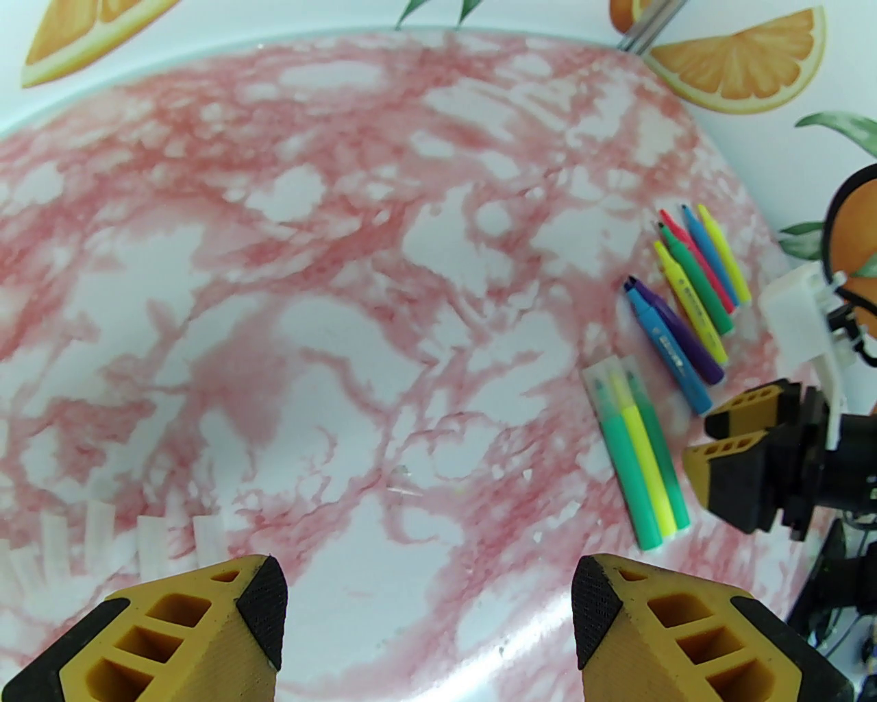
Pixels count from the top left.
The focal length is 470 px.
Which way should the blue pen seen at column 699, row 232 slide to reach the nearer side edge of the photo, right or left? right
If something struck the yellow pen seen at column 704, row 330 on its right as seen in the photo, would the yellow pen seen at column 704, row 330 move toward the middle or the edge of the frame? the middle
